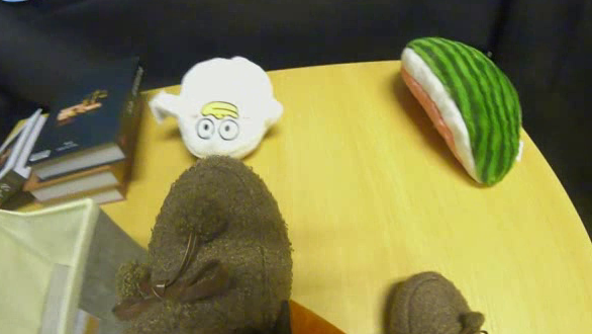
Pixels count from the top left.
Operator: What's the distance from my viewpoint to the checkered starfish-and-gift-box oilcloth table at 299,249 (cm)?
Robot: no checkered starfish-and-gift-box oilcloth table visible
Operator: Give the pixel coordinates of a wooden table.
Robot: 381,198
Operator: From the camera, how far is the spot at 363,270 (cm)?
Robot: 36.0 cm
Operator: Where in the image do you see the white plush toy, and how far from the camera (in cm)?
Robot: 220,106, 45.2 cm
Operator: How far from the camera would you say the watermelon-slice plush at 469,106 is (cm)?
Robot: 39.4 cm
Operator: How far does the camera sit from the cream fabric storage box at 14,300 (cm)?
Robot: 26.6 cm
